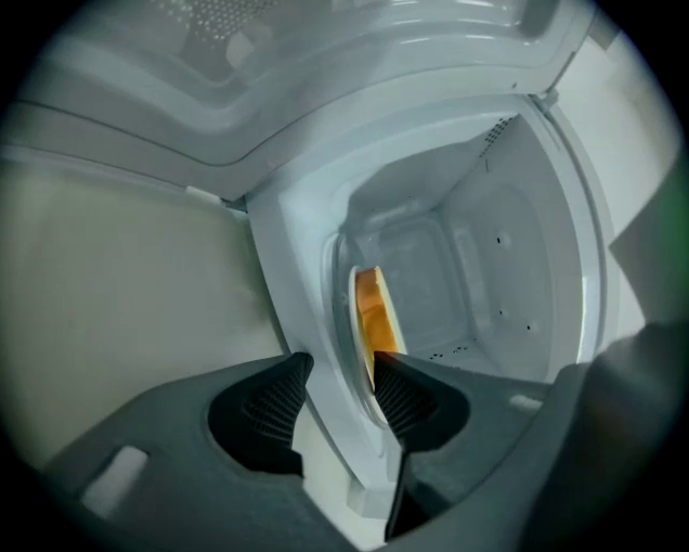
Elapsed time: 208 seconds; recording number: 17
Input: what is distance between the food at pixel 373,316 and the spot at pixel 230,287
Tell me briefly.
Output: Looks like 0.10 m.
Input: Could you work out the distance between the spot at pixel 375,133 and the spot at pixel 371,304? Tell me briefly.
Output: 0.11 m or so.
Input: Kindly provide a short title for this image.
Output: Gripper at a Microwave Oven
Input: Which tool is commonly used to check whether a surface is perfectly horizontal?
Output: A spirit level
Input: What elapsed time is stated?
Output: 208 seconds
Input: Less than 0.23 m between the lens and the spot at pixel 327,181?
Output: yes
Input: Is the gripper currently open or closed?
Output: Open
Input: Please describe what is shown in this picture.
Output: A two-fingered gripper is positioned in front of a white microwave with its door ajar, inside which an orange-yellow item rests on a pale plate.
